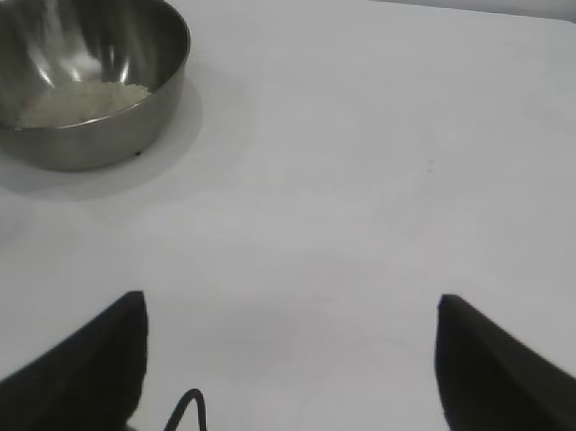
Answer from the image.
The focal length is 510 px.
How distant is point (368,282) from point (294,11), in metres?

0.367 m

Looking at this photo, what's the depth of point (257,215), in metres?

0.393 m

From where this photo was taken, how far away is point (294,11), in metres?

0.585 m

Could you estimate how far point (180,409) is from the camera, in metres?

0.302 m

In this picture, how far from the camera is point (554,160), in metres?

0.444 m

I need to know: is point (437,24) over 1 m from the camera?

no

